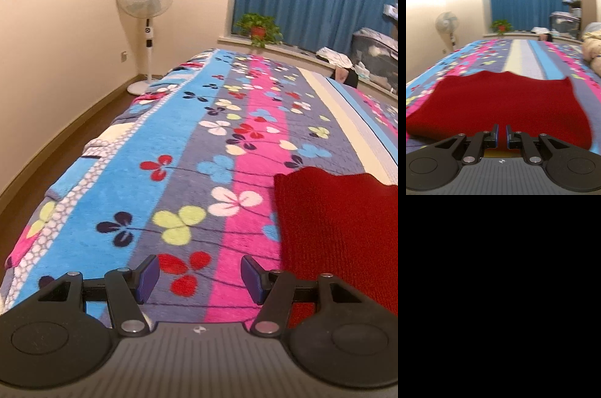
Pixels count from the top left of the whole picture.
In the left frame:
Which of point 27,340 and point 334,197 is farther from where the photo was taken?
point 334,197

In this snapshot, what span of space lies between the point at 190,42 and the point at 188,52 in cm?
9.7

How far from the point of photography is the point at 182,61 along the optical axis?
177.7 centimetres

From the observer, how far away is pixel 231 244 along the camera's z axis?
0.277 metres

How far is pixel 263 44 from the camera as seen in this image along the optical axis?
154.1cm

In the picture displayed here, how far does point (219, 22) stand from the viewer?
58.88 inches

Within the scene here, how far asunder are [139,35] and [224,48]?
743 mm

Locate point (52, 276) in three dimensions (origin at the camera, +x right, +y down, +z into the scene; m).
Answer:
(-0.173, 0.089, 0.217)

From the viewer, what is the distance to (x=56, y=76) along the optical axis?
101.4 centimetres

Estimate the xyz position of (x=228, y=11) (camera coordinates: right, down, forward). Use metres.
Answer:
(0.262, -1.671, 1.513)

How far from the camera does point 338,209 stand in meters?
0.285

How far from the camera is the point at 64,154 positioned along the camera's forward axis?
1190 mm

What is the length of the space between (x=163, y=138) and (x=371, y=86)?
2189mm

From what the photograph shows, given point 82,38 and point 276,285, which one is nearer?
point 276,285

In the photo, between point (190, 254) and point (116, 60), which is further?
point (116, 60)

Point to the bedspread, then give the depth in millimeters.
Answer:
[147,190], 327 millimeters

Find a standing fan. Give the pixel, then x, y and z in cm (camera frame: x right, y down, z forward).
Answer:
(147, 46), at (-43.1, -126.7, 154.9)

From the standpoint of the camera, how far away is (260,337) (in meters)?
0.055

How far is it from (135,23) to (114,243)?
196.4 cm
